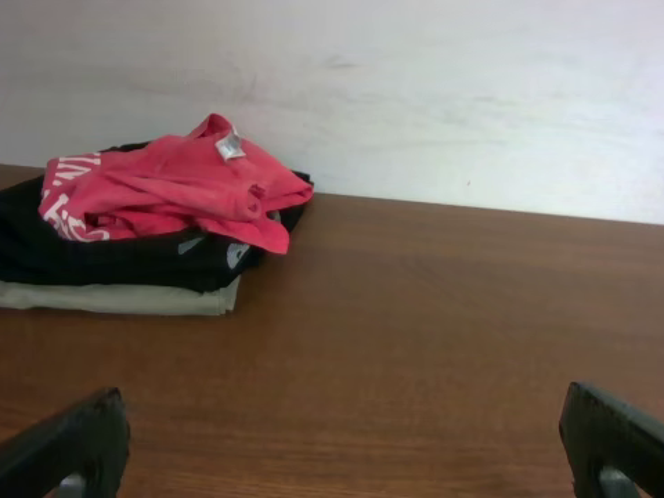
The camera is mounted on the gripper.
closer: pixel (609, 358) or pixel (13, 386): pixel (13, 386)
foreground pick, pixel (335, 172) vs pixel (147, 393): pixel (147, 393)
spatial distance pixel (592, 183) to pixel (147, 393): 23.2 in
depth of pixel (468, 302): 16.7 in
range to pixel (400, 462): 10.8 in
point-to-point distance pixel (468, 302)–pixel (400, 462): 7.6 in
camera depth of pixel (592, 183): 23.4 in
measured distance pixel (609, 358) to pixel (335, 172): 15.4 in
